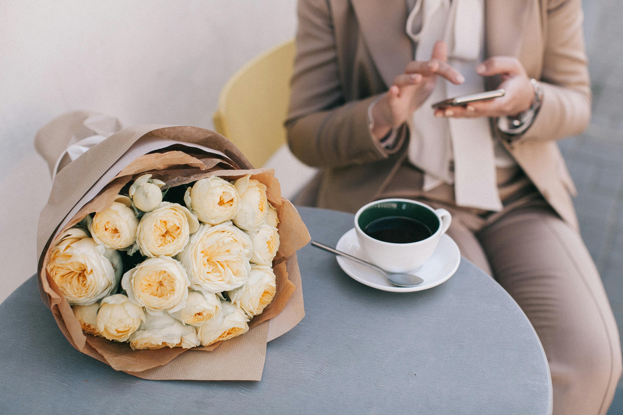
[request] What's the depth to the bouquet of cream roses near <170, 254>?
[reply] 23.2 in
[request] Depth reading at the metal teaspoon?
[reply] 28.9 in
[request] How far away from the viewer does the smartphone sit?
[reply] 37.0 in
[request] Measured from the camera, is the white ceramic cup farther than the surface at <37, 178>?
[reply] no
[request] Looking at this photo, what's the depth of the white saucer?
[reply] 29.6 in
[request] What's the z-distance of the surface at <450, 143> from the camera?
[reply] 43.9 in
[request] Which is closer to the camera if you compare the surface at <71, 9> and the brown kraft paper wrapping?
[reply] the brown kraft paper wrapping
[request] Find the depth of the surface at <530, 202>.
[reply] 44.9 in
